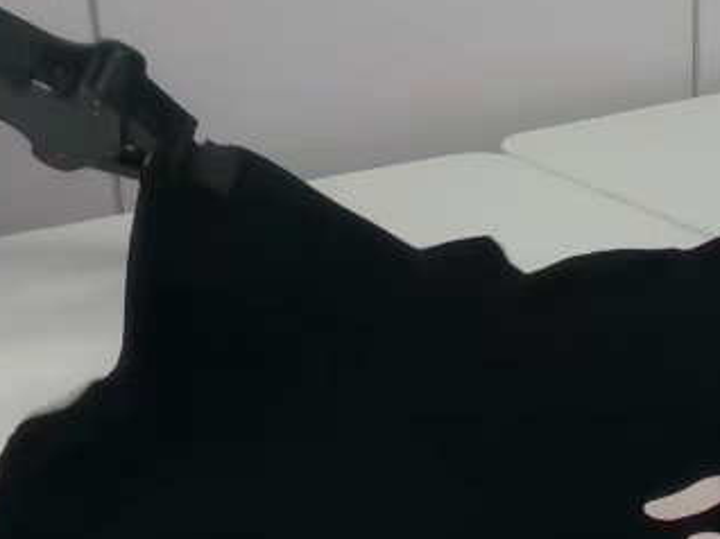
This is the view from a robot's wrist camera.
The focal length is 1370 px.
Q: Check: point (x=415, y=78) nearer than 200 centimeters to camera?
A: yes
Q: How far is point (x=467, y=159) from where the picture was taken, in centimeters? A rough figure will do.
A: 81
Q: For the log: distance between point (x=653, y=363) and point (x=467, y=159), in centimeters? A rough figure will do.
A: 32
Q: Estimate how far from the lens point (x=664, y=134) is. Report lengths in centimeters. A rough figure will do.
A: 83
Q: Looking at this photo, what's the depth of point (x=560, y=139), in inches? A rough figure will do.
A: 33
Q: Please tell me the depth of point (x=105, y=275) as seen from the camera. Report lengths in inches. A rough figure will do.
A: 26
